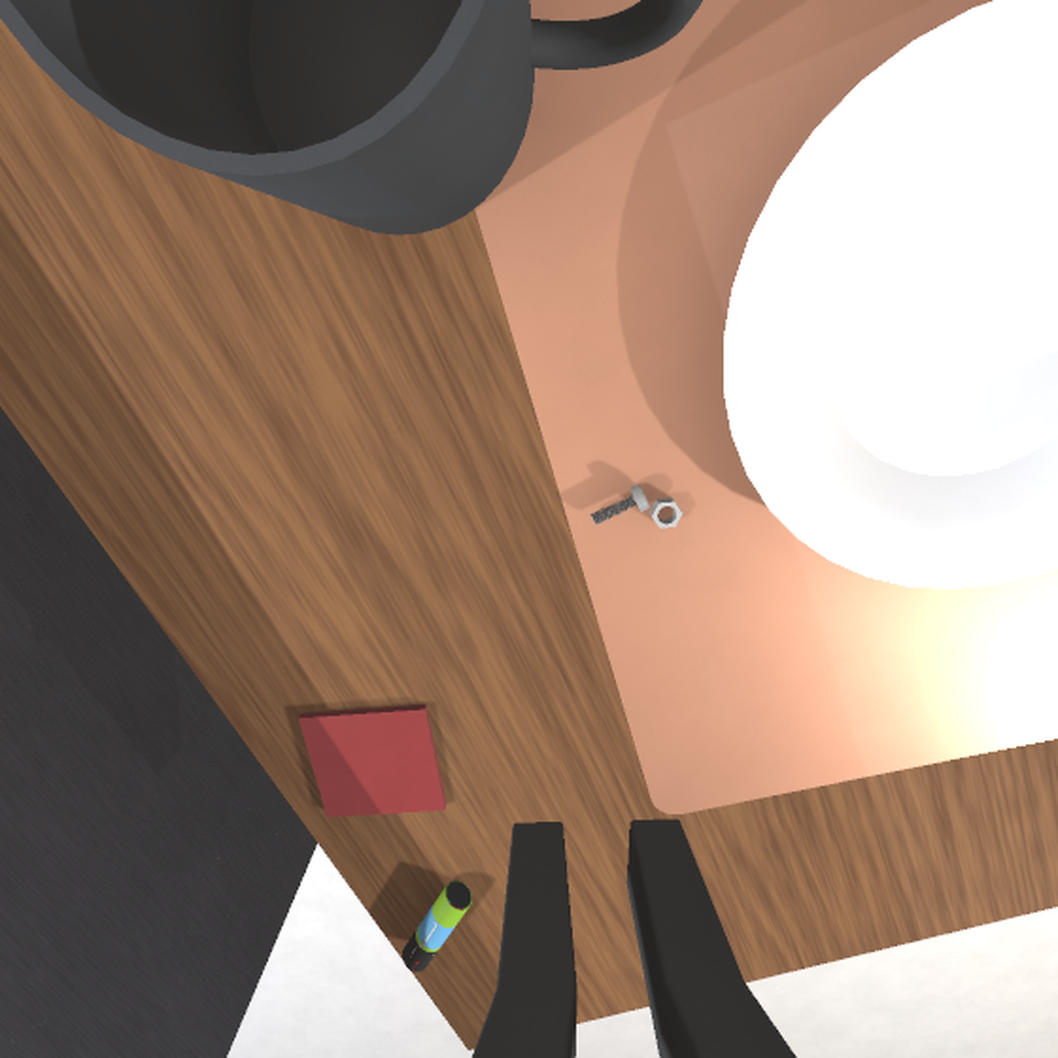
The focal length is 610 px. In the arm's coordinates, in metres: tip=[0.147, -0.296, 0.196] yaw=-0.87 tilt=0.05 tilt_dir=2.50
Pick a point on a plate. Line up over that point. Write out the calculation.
Plate: pixel (913, 314)
Spot straight below the gripper: (572, 569)
Error right in the image ~ 0.107 m
Error up in the image ~ 0.091 m
Image right, in the arm's axes = (cos(yaw), sin(yaw)) = (cos(-0.87), sin(-0.87)) = (0.645, -0.764)
Image up, in the arm's axes = (-sin(yaw), cos(yaw)) = (0.764, 0.645)
Move = error right * image right + error up * image up = 0.107 * (0.645, -0.764) + 0.091 * (0.764, 0.645) = (0.139, -0.023) m
Goal = tip + move = (0.147, -0.296) + (0.139, -0.023) = (0.286, -0.319) m
Distance to move = sqrt(0.139**2 + (-0.023)**2) = 0.141 m
Lined up to begin with (within 0.02 m)? 0.141 >= 0.02, so no
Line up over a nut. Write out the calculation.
Nut: pixel (669, 520)
Spot straight below the gripper: (572, 569)
Error right in the image ~ 0.035 m
Error up in the image ~ 0.021 m
Image right, in the arm's axes = (cos(yaw), sin(yaw)) = (cos(-0.87), sin(-0.87)) = (0.645, -0.764)
Image up, in the arm's axes = (-sin(yaw), cos(yaw)) = (0.764, 0.645)
Move = error right * image right + error up * image up = 0.035 * (0.645, -0.764) + 0.021 * (0.764, 0.645) = (0.039, -0.013) m
Goal = tip + move = (0.147, -0.296) + (0.039, -0.013) = (0.186, -0.309) m
Distance to move = sqrt(0.039**2 + (-0.013)**2) = 0.041 m
Lined up to begin with (within 0.02 m)? 0.041 >= 0.02, so no
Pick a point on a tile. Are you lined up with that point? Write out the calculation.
Tile: pixel (375, 760)
Spot straight below the gripper: (572, 569)
Error right in the image ~ -0.085 m
Error up in the image ~ -0.089 m
Image right, in the arm's axes = (cos(yaw), sin(yaw)) = (cos(-0.87), sin(-0.87)) = (0.645, -0.764)
Image up, in the arm's axes = (-sin(yaw), cos(yaw)) = (0.764, 0.645)
Move = error right * image right + error up * image up = -0.085 * (0.645, -0.764) + (-0.089) * (0.764, 0.645) = (-0.123, 0.008) m
Goal = tip + move = (0.147, -0.296) + (-0.123, 0.008) = (0.024, -0.288) m
Distance to move = sqrt((-0.123)**2 + 0.008**2) = 0.123 m
Lined up (within 0.02 m)? 0.123 >= 0.02, so no
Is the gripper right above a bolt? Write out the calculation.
Bolt: pixel (622, 505)
Spot straight below the gripper: (572, 569)
Error right in the image ~ 0.017 m
Error up in the image ~ 0.028 m
Image right, in the arm's axes = (cos(yaw), sin(yaw)) = (cos(-0.87), sin(-0.87)) = (0.645, -0.764)
Image up, in the arm's axes = (-sin(yaw), cos(yaw)) = (0.764, 0.645)
Move = error right * image right + error up * image up = 0.017 * (0.645, -0.764) + 0.028 * (0.764, 0.645) = (0.032, 0.005) m
Goal = tip + move = (0.147, -0.296) + (0.032, 0.005) = (0.179, -0.291) m
Distance to move = sqrt(0.032**2 + 0.005**2) = 0.032 m
Lined up (within 0.02 m)? 0.032 >= 0.02, so no
